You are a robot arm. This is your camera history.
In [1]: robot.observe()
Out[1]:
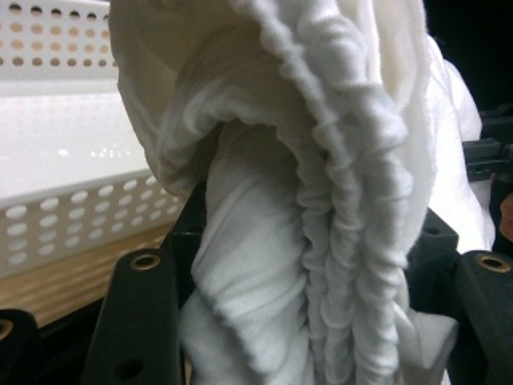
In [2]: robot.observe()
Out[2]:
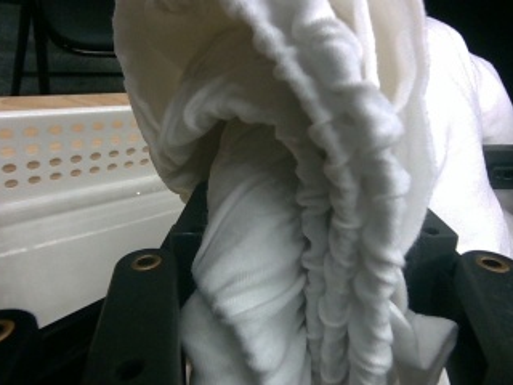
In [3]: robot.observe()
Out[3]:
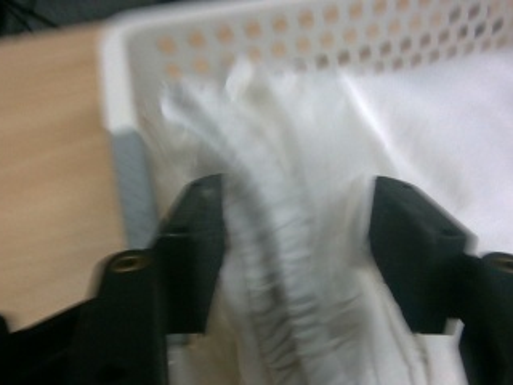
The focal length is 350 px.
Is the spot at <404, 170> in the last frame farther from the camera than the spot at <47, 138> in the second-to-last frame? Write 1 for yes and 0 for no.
0
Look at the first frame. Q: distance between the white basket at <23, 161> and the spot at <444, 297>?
roughly 30.9 centimeters
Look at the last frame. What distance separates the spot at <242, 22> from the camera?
roughly 17.6 centimeters
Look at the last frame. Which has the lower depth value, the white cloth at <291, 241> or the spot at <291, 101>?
the white cloth at <291, 241>
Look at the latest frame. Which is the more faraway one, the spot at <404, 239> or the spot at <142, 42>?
the spot at <142, 42>
